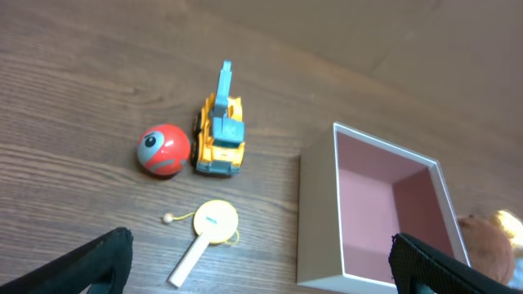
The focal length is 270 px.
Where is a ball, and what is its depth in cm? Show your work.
Location: (164, 145)
Edges: (137, 149), (189, 149)
Size in the image = 189 - 137 = 52 px
Physical size ≈ 5.5 cm
Depth = focal length × physical size / size in the image = 270 × 5.5 / 52 = 28.6 cm
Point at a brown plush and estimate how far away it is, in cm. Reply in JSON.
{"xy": [487, 243], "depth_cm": 38.1}
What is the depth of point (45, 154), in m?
0.283
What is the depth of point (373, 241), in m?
0.396
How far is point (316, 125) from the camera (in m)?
0.478
